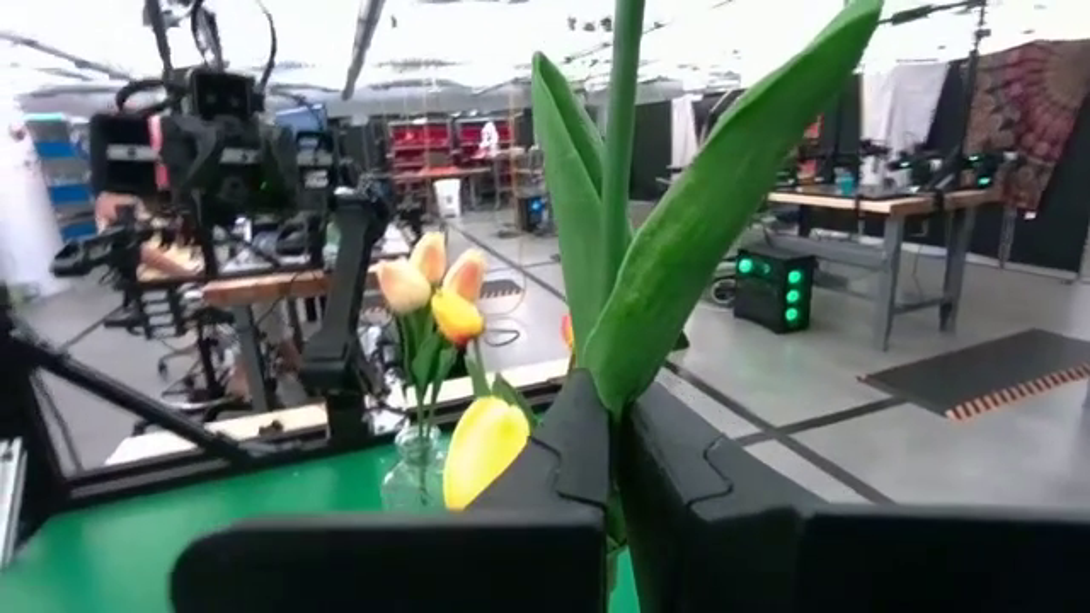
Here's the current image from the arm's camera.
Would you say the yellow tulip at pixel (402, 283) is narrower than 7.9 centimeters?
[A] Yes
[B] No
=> [A]
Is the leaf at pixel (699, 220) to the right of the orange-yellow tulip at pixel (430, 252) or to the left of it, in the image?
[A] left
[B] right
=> [B]
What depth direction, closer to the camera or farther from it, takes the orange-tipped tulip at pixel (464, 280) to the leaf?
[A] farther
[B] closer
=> [B]
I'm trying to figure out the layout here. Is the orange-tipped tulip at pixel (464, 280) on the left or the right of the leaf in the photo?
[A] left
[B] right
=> [A]
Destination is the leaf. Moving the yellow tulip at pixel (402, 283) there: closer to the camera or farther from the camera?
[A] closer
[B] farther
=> [A]
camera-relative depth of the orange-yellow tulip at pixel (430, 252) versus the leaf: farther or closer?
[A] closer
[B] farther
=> [B]
